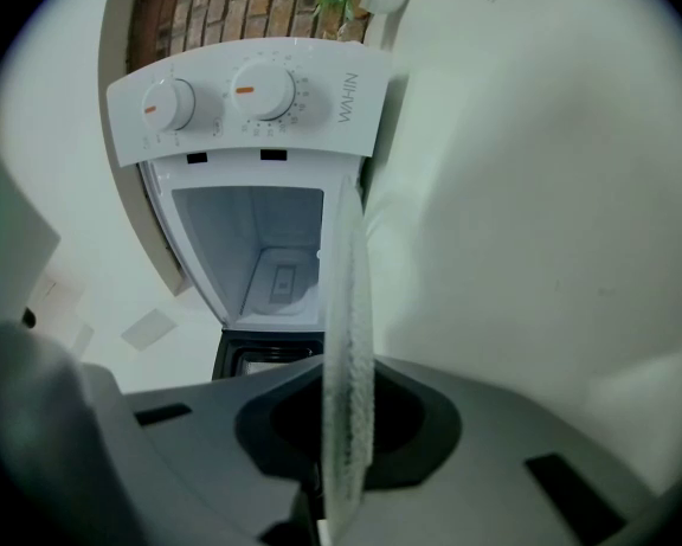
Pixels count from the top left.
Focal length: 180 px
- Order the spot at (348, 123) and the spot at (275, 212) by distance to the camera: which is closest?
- Looks like the spot at (348, 123).
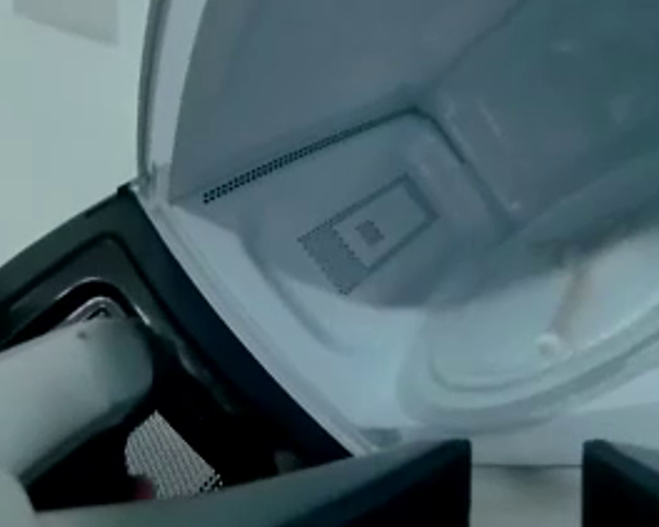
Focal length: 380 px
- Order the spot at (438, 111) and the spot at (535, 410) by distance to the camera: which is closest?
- Looks like the spot at (535, 410).
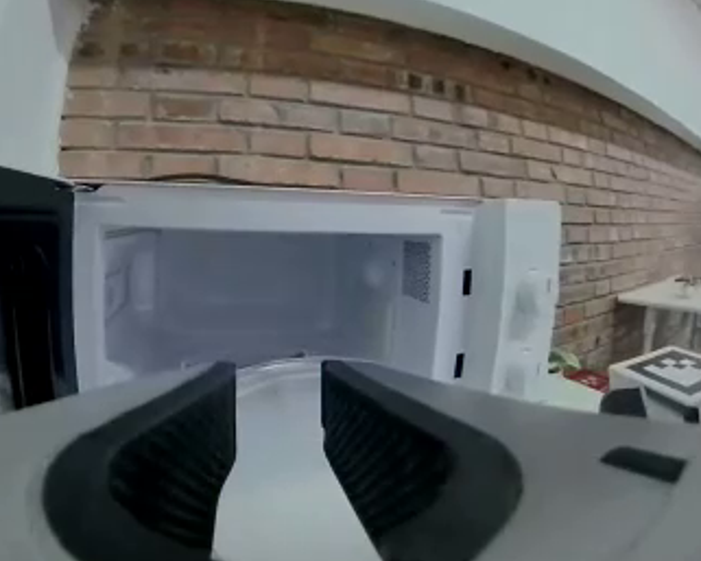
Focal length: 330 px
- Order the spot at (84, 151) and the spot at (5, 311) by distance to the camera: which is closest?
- Looks like the spot at (5, 311).
